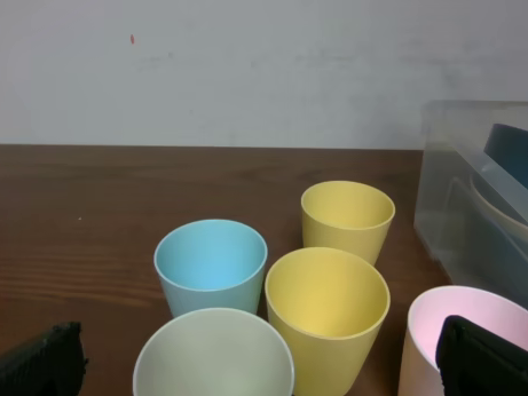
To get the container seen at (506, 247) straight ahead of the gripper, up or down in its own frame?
Down.

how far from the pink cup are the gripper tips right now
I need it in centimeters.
19.0 cm.

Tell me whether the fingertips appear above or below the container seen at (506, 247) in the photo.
Below.

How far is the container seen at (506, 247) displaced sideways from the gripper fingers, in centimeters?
17.1 cm to the right.

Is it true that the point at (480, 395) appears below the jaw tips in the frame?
Yes.

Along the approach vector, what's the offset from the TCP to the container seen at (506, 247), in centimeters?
14.0 cm.

